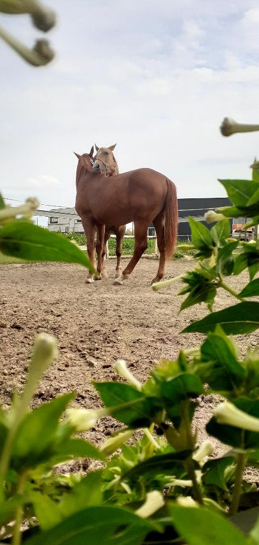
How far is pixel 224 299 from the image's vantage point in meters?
3.25

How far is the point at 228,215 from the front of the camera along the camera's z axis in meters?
0.34

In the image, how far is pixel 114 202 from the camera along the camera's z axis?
4638 mm

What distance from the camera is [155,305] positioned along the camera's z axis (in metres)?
3.00

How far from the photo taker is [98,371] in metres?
1.58

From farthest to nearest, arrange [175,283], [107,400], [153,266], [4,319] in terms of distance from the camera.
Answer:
[153,266] → [175,283] → [4,319] → [107,400]

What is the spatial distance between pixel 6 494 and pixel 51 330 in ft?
6.42

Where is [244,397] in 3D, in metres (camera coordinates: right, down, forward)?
(0.05, 0.05, 0.20)

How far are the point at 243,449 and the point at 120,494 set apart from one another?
0.38ft

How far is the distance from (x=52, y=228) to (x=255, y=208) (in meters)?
16.7

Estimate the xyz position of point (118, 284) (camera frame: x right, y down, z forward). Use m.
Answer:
(-0.10, 0.11, 4.15)

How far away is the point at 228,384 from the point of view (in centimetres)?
23

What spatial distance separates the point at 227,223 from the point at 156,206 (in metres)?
4.08

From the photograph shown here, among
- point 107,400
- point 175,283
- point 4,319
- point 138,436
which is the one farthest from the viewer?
point 175,283

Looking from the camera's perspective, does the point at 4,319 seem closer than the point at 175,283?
Yes

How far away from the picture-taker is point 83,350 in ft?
6.06

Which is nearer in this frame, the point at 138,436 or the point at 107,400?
the point at 107,400

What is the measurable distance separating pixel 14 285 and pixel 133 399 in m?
3.77

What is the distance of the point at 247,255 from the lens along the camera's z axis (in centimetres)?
38

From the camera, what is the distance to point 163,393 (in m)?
0.21

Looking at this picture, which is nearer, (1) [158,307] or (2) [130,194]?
(1) [158,307]

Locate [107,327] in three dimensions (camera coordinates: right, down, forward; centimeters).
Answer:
(-11, 27, 226)

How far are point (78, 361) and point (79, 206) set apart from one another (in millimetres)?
3558
